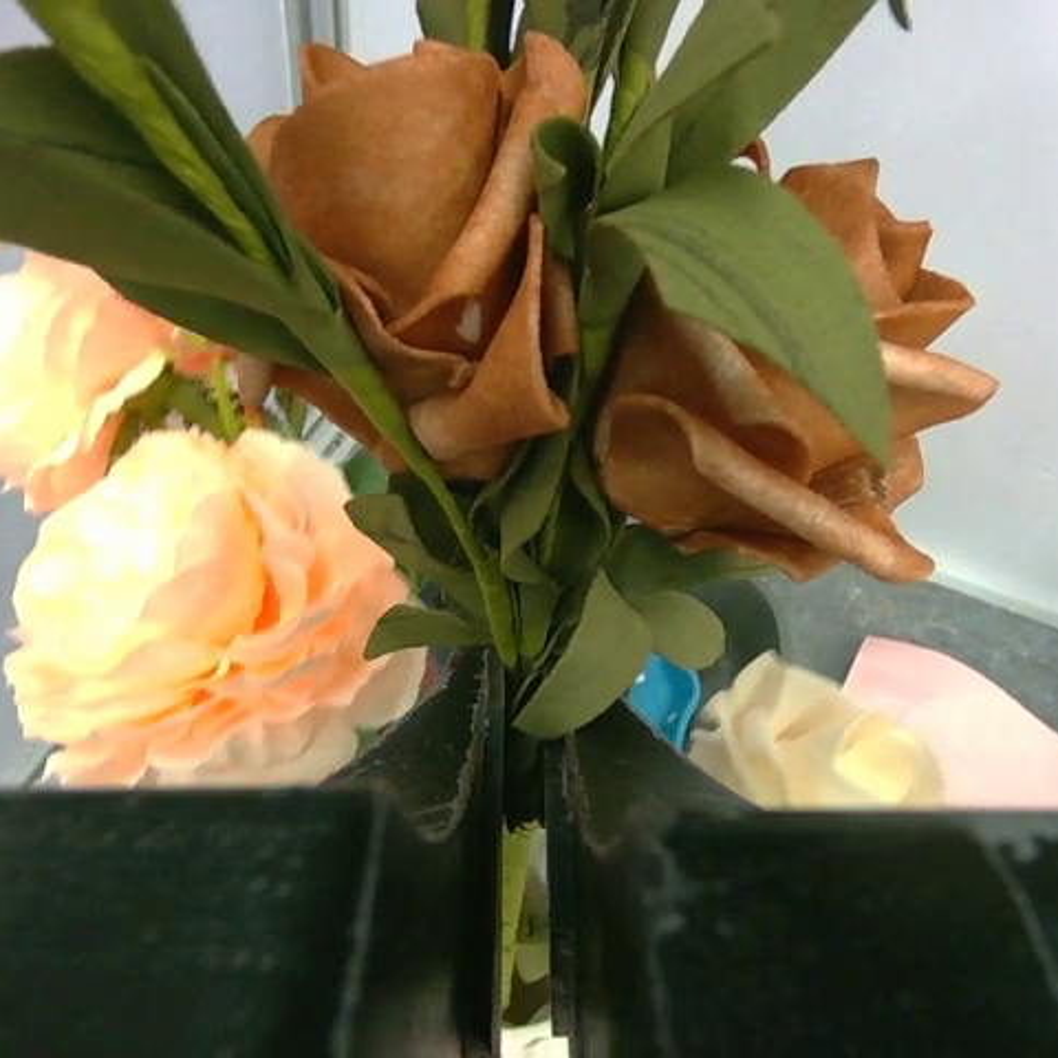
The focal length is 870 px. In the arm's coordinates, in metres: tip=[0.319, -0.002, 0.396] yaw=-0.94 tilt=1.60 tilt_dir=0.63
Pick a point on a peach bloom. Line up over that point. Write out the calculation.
Peach bloom: at (58, 351)
Spot straight below the gripper: (529, 640)
Offset right in the image ≈ -0.089 m
Offset up in the image ≈ 0.044 m
Image right, in the arm's axes = (cos(yaw), sin(yaw)) = (cos(-0.94), sin(-0.94)) = (0.590, -0.808)
Image up, in the arm's axes = (-sin(yaw), cos(yaw)) = (0.808, 0.590)
Move = offset right × image right + offset up × image up = -0.089 × (0.590, -0.808) + 0.044 × (0.808, 0.590) = (-0.017, 0.098) m
New position = tip + move = (0.319, -0.002) + (-0.017, 0.098) = (0.302, 0.096) m
Distance to move = √((-0.017)² + 0.098²) = 0.099 m
Lined up to begin with (within 0.02 m)? 0.099 ≥ 0.02, so no
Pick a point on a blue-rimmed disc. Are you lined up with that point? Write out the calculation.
Blue-rimmed disc: at (666, 693)
Spot straight below the gripper: (529, 640)
Offset right in the image ≈ 0.129 m
Offset up in the image ≈ 0.190 m (as if seen from straight overhead; perspective puts the point's pixel below the landing spot)
Image right, in the arm's axes = (cos(yaw), sin(yaw)) = (cos(-0.94), sin(-0.94)) = (0.590, -0.808)
Image up, in the arm's axes = (-sin(yaw), cos(yaw)) = (0.808, 0.590)
Move = offset right × image right + offset up × image up = 0.129 × (0.590, -0.808) + 0.190 × (0.808, 0.590) = (0.230, 0.008) m
New position = tip + move = (0.319, -0.002) + (0.230, 0.008) = (0.549, 0.006) m
Distance to move = √(0.230² + 0.008²) = 0.230 m
Lined up (within 0.02 m)? 0.230 ≥ 0.02, so no
